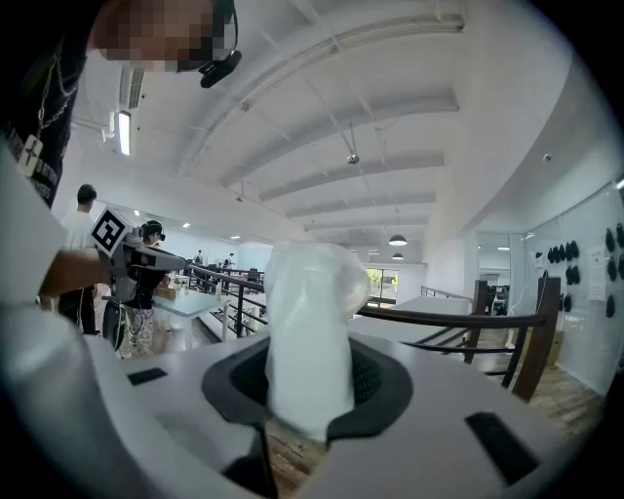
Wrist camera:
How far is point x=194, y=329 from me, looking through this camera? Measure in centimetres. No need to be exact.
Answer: 190 cm
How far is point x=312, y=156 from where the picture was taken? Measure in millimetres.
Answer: 2982 mm
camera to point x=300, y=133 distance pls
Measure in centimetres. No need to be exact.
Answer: 231 cm
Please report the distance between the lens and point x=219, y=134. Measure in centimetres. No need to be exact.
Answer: 215 cm
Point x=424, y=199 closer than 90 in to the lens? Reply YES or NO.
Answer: NO
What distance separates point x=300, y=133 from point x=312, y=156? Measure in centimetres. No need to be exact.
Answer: 71 cm
